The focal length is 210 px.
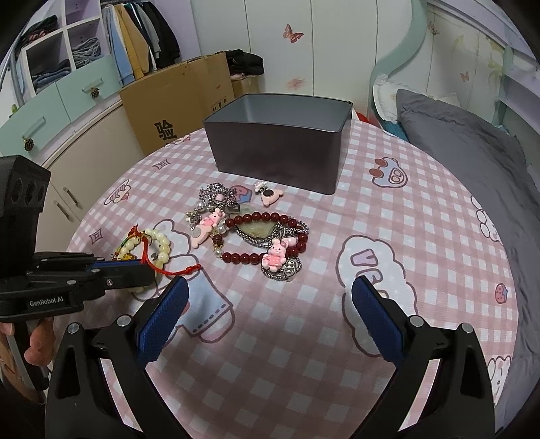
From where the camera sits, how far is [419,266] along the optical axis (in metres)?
0.135

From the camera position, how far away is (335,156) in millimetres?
165

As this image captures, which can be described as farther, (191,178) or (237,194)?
(191,178)

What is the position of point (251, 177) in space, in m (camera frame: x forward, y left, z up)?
(0.226, 0.019, 0.047)

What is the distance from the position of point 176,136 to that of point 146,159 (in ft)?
2.001

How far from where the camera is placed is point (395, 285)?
0.425 ft

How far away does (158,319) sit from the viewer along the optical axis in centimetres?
7.2

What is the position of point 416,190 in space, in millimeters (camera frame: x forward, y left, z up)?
(189, -165, 33)

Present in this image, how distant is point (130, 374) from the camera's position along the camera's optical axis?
3.9 centimetres

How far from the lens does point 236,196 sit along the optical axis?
21.0cm

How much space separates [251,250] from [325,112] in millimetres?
145

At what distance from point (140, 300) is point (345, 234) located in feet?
0.593

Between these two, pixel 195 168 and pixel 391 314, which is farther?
pixel 195 168

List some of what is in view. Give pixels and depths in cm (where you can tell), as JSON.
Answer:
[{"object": "cardboard box", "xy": [182, 101], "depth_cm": 66.7}, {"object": "small pink charm", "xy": [270, 196], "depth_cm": 19.6}, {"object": "dark red bead bracelet", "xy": [263, 236]}, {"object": "dark grey open tin box", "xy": [277, 149], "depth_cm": 18.3}, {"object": "grey pillow", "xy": [456, 142]}]

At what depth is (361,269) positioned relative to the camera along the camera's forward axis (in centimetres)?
14.3

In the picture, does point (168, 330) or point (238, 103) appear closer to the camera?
point (168, 330)

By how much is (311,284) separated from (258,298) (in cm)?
3.9

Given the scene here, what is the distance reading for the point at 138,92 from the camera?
0.633 meters
